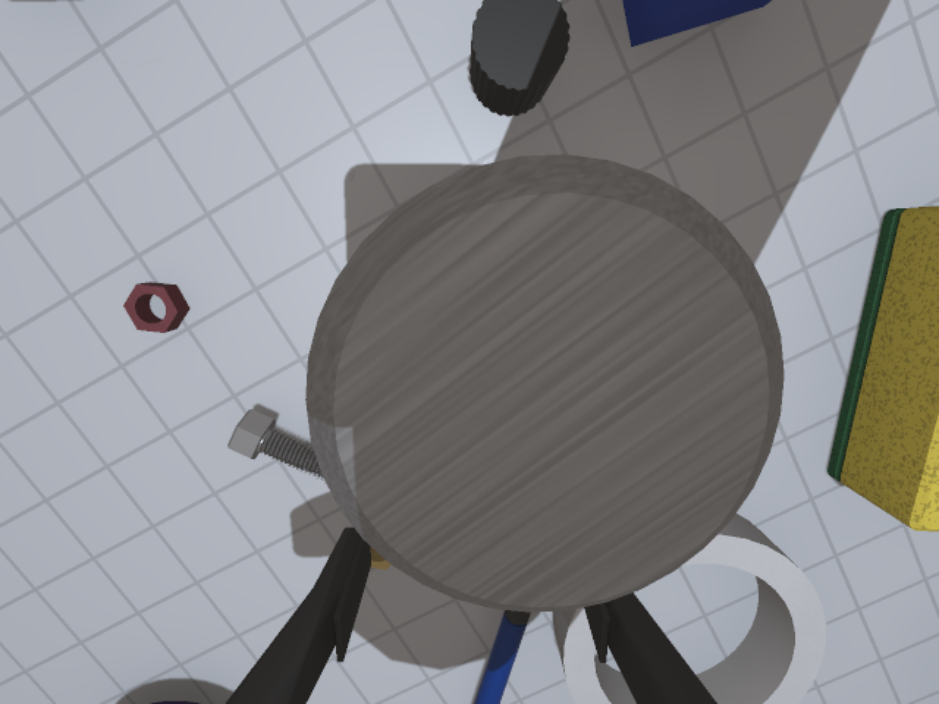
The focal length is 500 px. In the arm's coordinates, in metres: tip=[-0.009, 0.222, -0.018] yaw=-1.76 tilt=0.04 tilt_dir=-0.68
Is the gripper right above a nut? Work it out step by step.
Nut: at (144, 310)
Spot straight below the gripper: (469, 474)
Error right in the picture ~ -0.114 m
Error up in the picture ~ 0.066 m
Picture right, in the arm's axes = (cos(yaw), sin(yaw)) = (cos(-1.76), sin(-1.76)) = (-0.188, -0.982)
Picture up, in the arm's axes = (-sin(yaw), cos(yaw)) = (0.982, -0.188)
Move = error right * picture right + error up * picture up = -0.114 * (-0.188, -0.982) + 0.066 * (0.982, -0.188) = (0.086, 0.100) m
Goal = tip + move = (-0.009, 0.222) + (0.086, 0.100) = (0.077, 0.322) m
Distance to move = sqrt(0.086**2 + 0.100**2) = 0.132 m
Lined up (within 0.02 m)? 0.132 >= 0.02, so no
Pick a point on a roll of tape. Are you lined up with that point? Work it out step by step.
Roll of tape: at (762, 656)
Spot straight below the gripper: (469, 474)
Error right in the picture ~ 0.120 m
Error up in the picture ~ -0.077 m
Picture right, in the arm's axes = (cos(yaw), sin(yaw)) = (cos(-1.76), sin(-1.76)) = (-0.188, -0.982)
Picture up, in the arm's axes = (-sin(yaw), cos(yaw)) = (0.982, -0.188)
Move = error right * picture right + error up * picture up = 0.120 * (-0.188, -0.982) + (-0.077) * (0.982, -0.188) = (-0.098, -0.103) m
Goal = tip + move = (-0.009, 0.222) + (-0.098, -0.103) = (-0.107, 0.119) m
Distance to move = sqrt((-0.098)**2 + (-0.103)**2) = 0.142 m
Lined up (within 0.02 m)? 0.142 >= 0.02, so no
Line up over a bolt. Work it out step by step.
Bolt: at (270, 442)
Spot straight below the gripper: (469, 474)
Error right in the picture ~ -0.072 m
Error up in the picture ~ 0.019 m
Picture right, in the arm's axes = (cos(yaw), sin(yaw)) = (cos(-1.76), sin(-1.76)) = (-0.188, -0.982)
Picture up, in the arm's axes = (-sin(yaw), cos(yaw)) = (0.982, -0.188)
Move = error right * picture right + error up * picture up = -0.072 * (-0.188, -0.982) + 0.019 * (0.982, -0.188) = (0.032, 0.067) m
Goal = tip + move = (-0.009, 0.222) + (0.032, 0.067) = (0.023, 0.289) m
Distance to move = sqrt(0.032**2 + 0.067**2) = 0.074 m
Already lined up (within 0.02 m)? 0.074 >= 0.02, so no
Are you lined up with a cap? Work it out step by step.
Cap: at (517, 53)
Spot straight below the gripper: (469, 474)
Error right in the picture ~ 0.013 m
Error up in the picture ~ 0.139 m
Picture right, in the arm's axes = (cos(yaw), sin(yaw)) = (cos(-1.76), sin(-1.76)) = (-0.188, -0.982)
Picture up, in the arm's axes = (-sin(yaw), cos(yaw)) = (0.982, -0.188)
Move = error right * picture right + error up * picture up = 0.013 * (-0.188, -0.982) + 0.139 * (0.982, -0.188) = (0.134, -0.039) m
Goal = tip + move = (-0.009, 0.222) + (0.134, -0.039) = (0.125, 0.183) m
Distance to move = sqrt(0.134**2 + (-0.039)**2) = 0.140 m
Lined up (within 0.02 m)? 0.140 >= 0.02, so no
